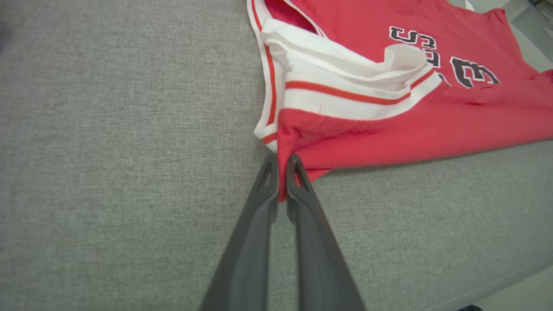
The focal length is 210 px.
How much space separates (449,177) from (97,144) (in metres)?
0.242

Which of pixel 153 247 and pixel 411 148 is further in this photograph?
pixel 411 148

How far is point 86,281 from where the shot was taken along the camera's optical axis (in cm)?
9.3

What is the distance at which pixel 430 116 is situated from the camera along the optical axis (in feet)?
0.566

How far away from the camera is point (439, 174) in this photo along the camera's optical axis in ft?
0.533

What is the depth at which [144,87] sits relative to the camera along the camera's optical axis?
0.417 feet

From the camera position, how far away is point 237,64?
0.149 metres

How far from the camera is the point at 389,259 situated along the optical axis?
134 millimetres

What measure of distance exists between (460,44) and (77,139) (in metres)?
0.380

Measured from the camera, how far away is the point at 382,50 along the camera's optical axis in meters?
0.199

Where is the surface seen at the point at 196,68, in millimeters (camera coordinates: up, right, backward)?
(54, -53, -140)

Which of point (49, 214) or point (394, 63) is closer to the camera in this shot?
point (49, 214)

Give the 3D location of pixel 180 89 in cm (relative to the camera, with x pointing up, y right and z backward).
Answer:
(3.8, -6.1, -13.2)

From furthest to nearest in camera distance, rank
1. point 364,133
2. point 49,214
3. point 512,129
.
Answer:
point 512,129 → point 364,133 → point 49,214

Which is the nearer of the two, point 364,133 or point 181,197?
point 181,197

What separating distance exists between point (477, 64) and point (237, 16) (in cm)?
27.5

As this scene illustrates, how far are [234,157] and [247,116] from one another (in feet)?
0.093

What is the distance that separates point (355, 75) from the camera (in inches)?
5.91

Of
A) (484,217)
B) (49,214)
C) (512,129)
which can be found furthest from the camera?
(512,129)

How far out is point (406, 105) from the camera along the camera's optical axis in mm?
157

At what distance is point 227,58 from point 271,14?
62mm

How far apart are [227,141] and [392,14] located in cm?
24.0

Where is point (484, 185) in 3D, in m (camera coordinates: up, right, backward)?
(-0.032, 0.177, -0.172)
